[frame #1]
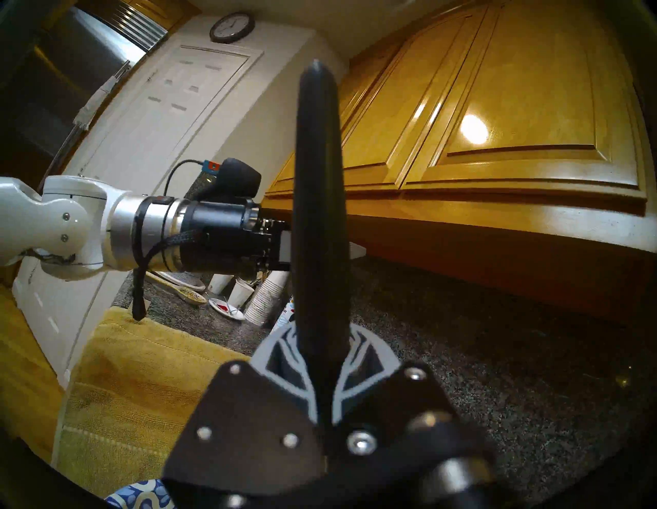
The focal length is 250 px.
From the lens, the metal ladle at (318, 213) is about 0.08 meters away.
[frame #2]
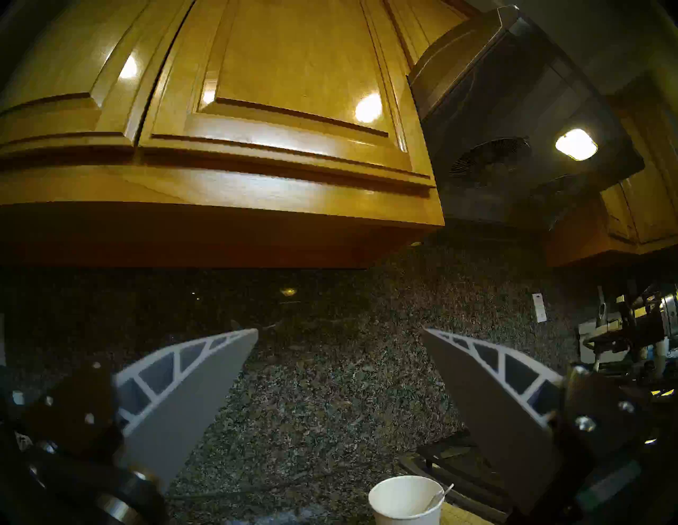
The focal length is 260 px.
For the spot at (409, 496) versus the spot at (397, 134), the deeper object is the spot at (397, 134).
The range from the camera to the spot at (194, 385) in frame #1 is 0.39 meters.
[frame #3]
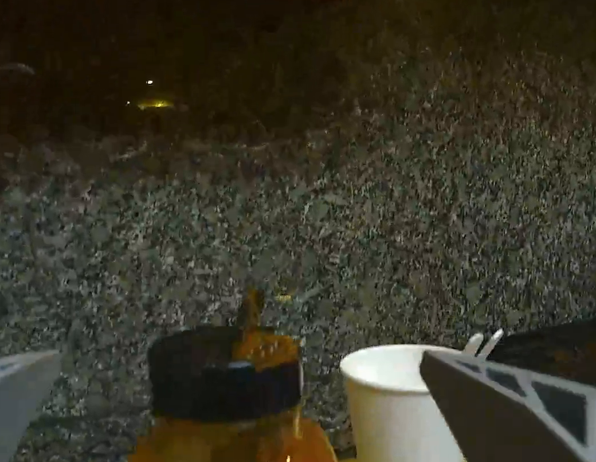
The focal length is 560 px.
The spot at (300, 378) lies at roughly 0.19 meters from the camera.
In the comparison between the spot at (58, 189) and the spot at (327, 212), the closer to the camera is the spot at (58, 189).
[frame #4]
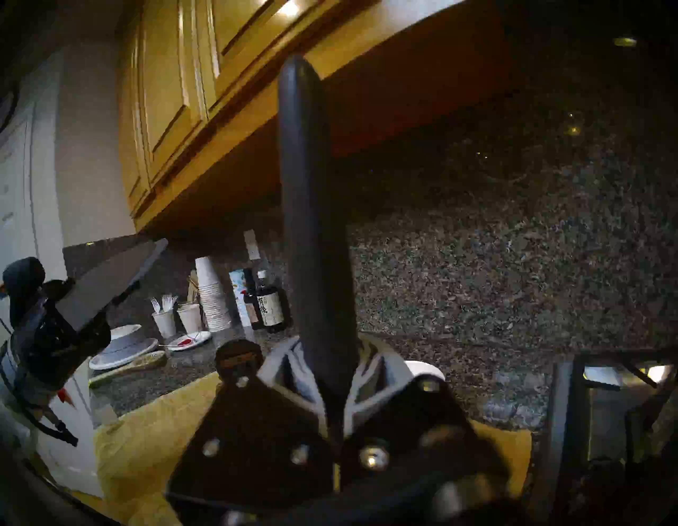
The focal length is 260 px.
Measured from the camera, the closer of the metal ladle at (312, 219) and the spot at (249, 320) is the metal ladle at (312, 219).
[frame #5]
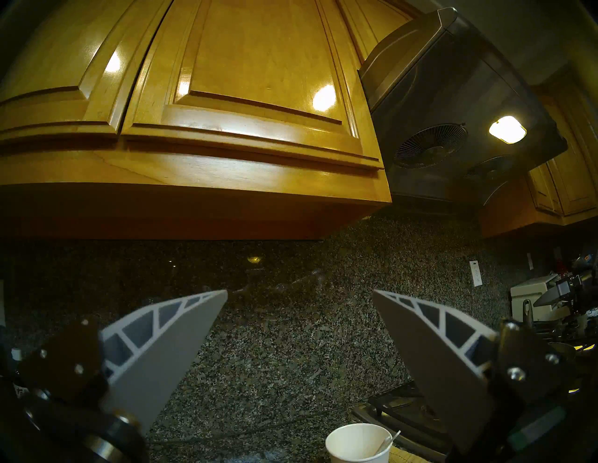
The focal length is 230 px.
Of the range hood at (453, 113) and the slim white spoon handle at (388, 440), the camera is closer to the slim white spoon handle.
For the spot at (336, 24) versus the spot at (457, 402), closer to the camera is the spot at (457, 402).
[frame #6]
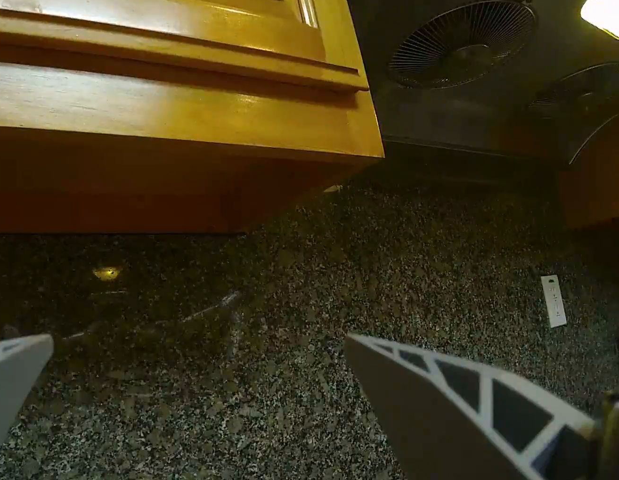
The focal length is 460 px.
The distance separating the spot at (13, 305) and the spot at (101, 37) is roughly 0.34 meters.
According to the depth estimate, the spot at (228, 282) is 0.62 meters from the camera.
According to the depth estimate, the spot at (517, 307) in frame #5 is 0.93 meters from the camera.
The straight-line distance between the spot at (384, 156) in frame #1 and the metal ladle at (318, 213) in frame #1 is 0.60 meters.
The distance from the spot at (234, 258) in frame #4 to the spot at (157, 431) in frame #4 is 0.73 meters.
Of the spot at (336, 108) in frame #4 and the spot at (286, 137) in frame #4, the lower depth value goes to the spot at (286, 137) in frame #4.
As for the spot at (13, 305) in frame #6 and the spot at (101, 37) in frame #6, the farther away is the spot at (13, 305) in frame #6.
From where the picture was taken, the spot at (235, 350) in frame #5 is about 0.49 meters away.
